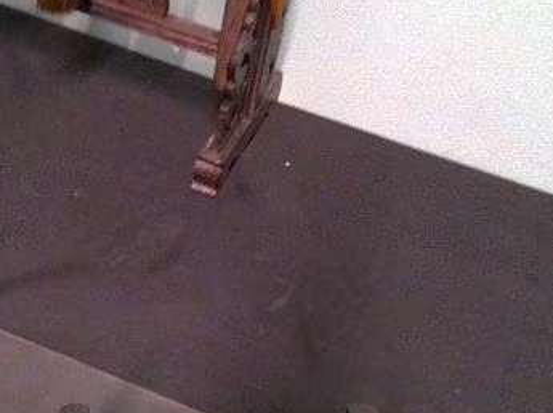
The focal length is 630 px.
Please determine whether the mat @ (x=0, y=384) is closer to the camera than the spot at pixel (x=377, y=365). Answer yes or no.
yes

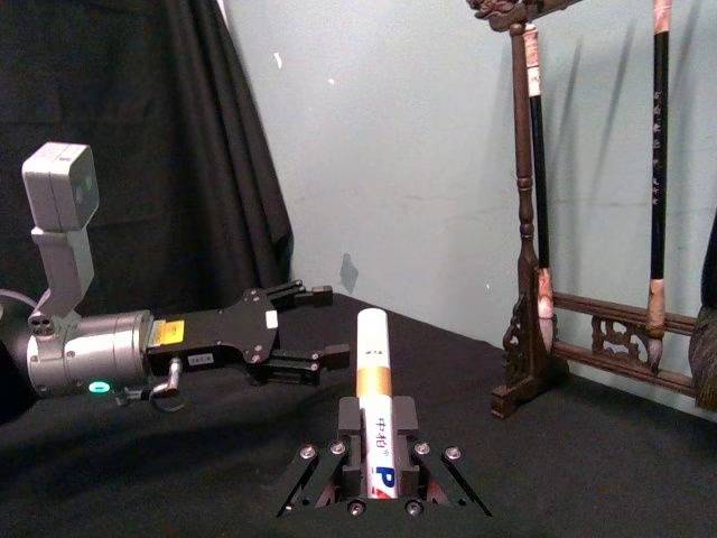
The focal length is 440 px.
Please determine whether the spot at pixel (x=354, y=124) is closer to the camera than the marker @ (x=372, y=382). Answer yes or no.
no

